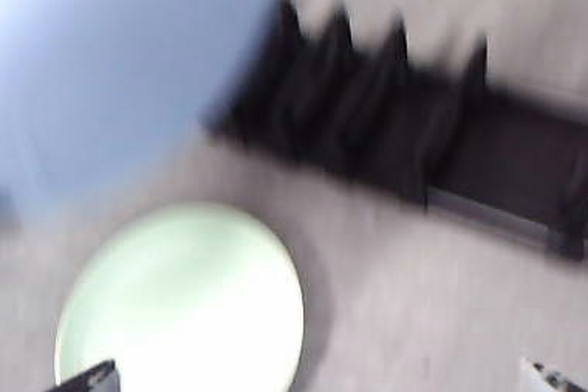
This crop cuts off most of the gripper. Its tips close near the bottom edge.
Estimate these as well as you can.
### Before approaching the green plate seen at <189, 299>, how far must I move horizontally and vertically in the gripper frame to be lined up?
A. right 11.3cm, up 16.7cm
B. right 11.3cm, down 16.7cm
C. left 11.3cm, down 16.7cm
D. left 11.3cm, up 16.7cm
C

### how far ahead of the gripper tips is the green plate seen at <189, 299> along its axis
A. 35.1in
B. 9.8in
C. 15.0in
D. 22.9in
C

